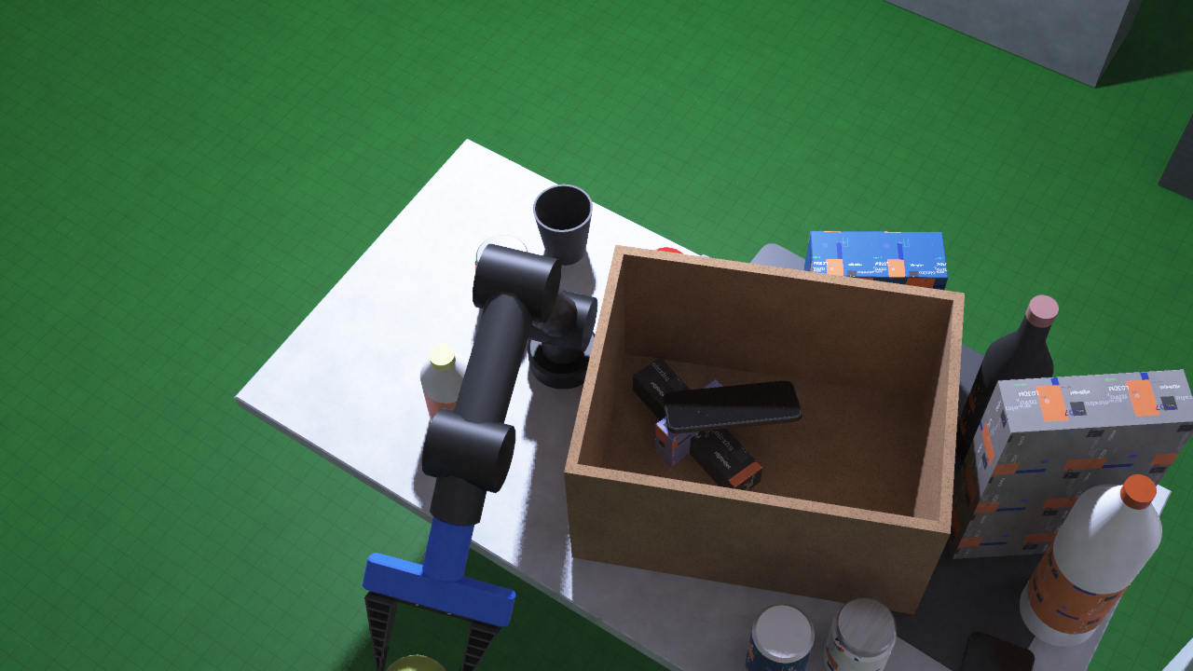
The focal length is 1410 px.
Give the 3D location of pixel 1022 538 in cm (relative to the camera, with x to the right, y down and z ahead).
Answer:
(48.7, 23.2, 160.7)

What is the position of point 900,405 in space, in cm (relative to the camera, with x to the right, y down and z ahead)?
(38.0, 8.8, 175.7)

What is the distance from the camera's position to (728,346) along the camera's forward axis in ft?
5.733

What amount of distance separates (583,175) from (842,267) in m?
1.301

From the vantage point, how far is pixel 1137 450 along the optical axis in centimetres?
143.7

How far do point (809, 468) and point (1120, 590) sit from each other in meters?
0.395

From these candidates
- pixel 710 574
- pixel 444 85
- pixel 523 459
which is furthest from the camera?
pixel 444 85

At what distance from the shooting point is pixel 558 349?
5.712 feet

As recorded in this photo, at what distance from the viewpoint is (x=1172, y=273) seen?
2704 mm

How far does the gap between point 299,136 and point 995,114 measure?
1.453 metres

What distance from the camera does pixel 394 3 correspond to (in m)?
3.146

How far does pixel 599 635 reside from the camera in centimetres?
233.9

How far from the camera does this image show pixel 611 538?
1.592 metres

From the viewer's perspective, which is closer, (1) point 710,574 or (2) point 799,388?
(1) point 710,574

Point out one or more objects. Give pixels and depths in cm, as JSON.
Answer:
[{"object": "cup", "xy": [564, 215], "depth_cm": 189.2}, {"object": "bottle", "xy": [1091, 561], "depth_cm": 141.0}]

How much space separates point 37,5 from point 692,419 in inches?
87.39

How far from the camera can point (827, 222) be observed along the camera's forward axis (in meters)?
2.789
